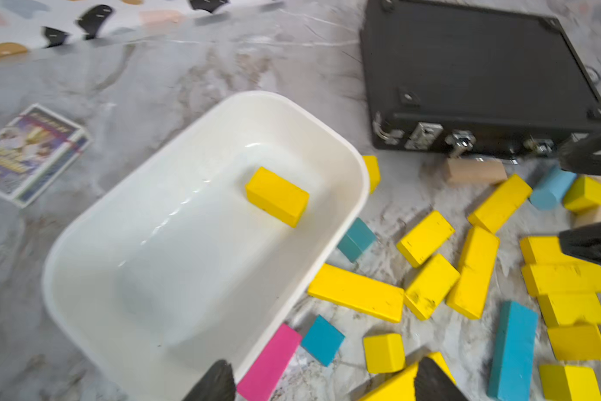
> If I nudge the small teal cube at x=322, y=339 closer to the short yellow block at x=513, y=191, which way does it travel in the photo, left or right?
right
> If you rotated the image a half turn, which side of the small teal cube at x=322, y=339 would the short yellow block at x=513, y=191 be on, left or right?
left
